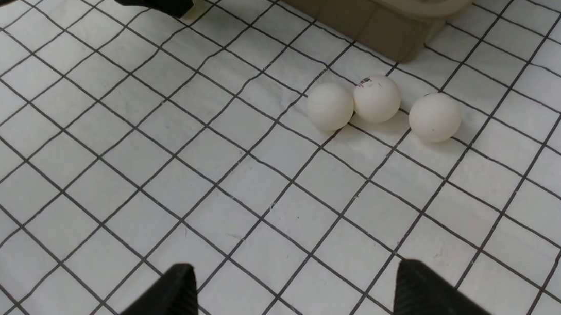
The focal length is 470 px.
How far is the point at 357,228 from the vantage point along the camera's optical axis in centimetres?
35.5

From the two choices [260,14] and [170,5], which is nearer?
[170,5]

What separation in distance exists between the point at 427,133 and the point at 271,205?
13.8 centimetres

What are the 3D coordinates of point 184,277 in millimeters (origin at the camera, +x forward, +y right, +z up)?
(104, -21, -27)

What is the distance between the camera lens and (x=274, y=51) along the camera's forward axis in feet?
1.488

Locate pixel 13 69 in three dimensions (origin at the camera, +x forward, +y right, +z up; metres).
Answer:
(0.450, -0.254, 0.083)

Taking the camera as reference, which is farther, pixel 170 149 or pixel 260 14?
pixel 260 14

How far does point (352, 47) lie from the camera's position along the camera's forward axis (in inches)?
17.86

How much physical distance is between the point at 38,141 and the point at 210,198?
0.536ft

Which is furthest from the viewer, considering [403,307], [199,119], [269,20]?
[269,20]

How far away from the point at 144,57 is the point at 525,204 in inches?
14.10

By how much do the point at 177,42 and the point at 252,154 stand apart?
15.1 centimetres

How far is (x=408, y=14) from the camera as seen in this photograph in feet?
1.156

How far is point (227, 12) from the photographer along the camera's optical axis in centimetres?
48.3

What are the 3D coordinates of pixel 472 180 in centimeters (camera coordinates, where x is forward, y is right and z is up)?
(37.5, 15.3, -1.8)

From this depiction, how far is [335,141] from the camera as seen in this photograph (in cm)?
39.6

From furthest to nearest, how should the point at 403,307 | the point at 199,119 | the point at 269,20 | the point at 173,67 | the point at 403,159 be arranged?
the point at 269,20 → the point at 173,67 → the point at 199,119 → the point at 403,159 → the point at 403,307

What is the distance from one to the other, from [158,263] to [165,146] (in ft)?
0.343

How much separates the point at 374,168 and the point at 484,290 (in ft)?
0.397

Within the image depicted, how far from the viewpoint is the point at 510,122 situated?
40.4 centimetres

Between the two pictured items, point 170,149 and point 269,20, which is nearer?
point 170,149

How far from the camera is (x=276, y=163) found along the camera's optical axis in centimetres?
38.7

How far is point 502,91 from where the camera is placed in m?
0.421
